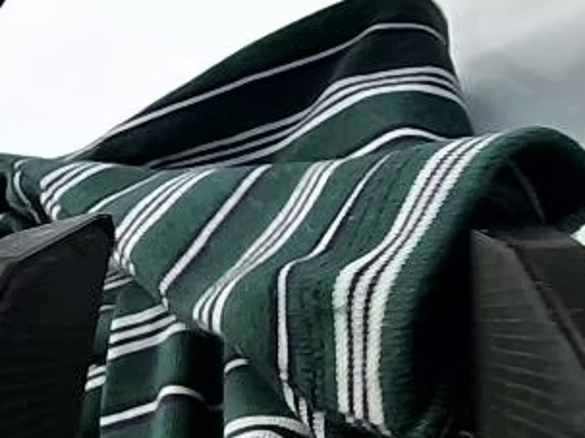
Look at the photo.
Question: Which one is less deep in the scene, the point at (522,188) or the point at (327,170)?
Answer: The point at (522,188)

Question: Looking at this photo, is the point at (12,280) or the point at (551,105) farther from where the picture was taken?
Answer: The point at (551,105)

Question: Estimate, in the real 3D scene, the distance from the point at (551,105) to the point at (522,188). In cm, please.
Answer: About 10.1 cm

